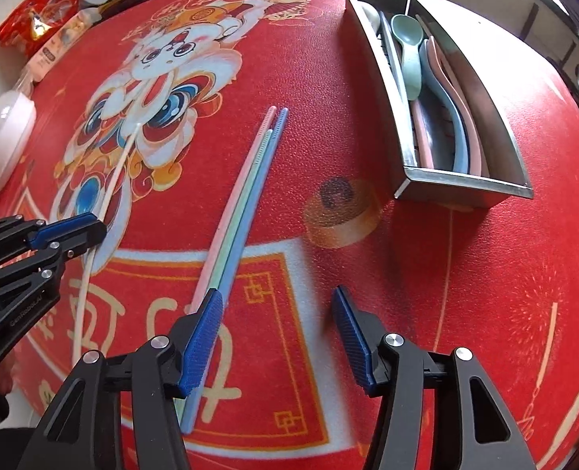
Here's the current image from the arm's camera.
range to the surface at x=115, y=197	15.7 centimetres
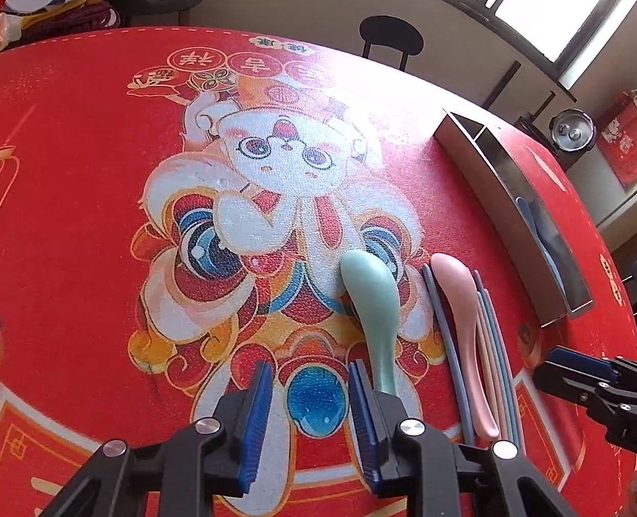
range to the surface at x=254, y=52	35.5 centimetres
